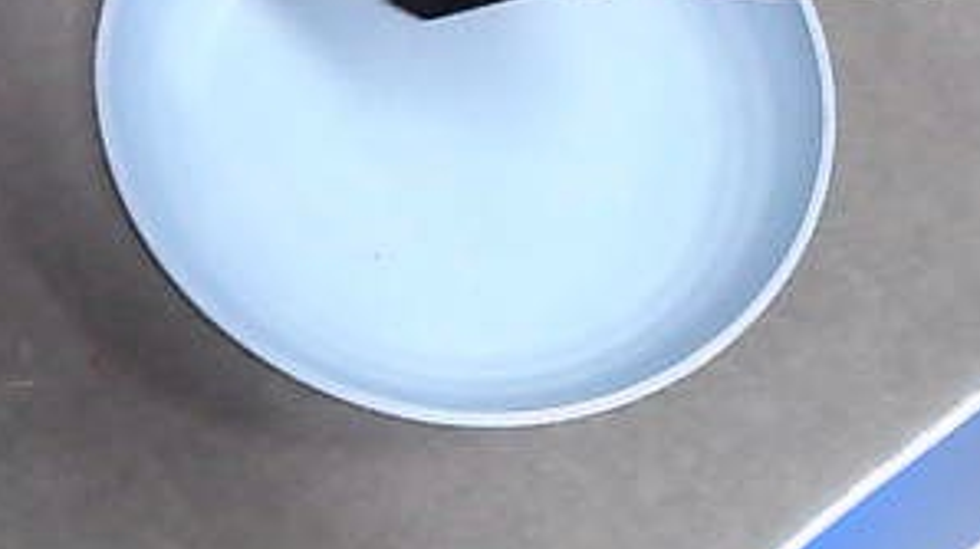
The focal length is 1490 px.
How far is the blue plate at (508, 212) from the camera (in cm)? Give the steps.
Physical size ≈ 19.4 cm
Opposite edges: (101, 29), (787, 279)
Size in pixels = √((787 - 101)² + (279 - 29)²) = 730 px
Depth = focal length · physical size / size in pixels = 1490 · 19.4 / 730 = 39.6 cm
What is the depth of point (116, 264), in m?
0.40
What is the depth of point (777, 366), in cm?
41.0
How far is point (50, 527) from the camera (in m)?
0.37
